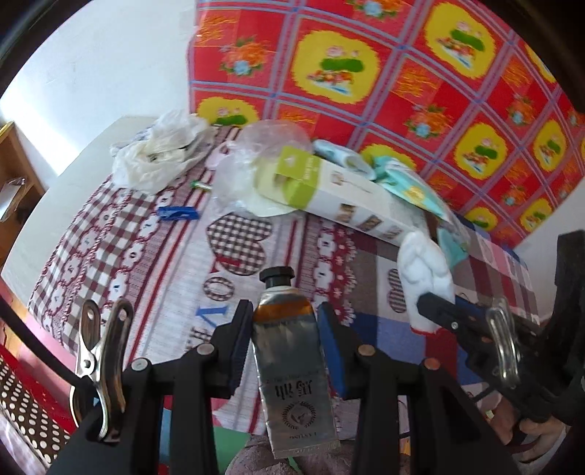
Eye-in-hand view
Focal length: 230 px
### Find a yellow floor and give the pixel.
I can't spot any yellow floor.

### Give the pixel coordinates of the blue clip.
(x=177, y=213)

### camera to the spot at pixel (x=237, y=125) distance pls
Use inches. Tell me briefly.
13.7 inches.

